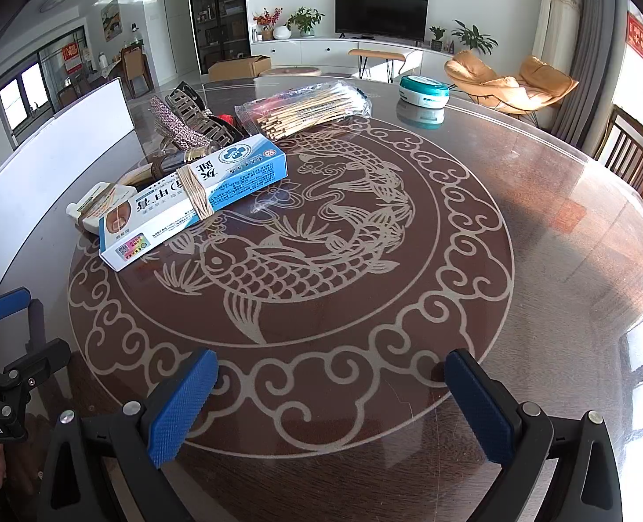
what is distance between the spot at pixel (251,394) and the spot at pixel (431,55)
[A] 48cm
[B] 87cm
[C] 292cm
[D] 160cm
[C] 292cm

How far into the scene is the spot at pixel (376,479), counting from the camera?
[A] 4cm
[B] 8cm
[B] 8cm

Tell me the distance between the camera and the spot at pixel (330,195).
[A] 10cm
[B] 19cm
[B] 19cm

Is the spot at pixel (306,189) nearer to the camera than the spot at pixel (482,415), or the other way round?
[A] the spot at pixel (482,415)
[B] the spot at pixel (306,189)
[A] the spot at pixel (482,415)

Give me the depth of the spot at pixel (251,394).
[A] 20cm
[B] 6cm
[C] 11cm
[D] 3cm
[C] 11cm

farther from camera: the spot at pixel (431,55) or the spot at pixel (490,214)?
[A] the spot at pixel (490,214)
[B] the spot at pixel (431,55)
[B] the spot at pixel (431,55)

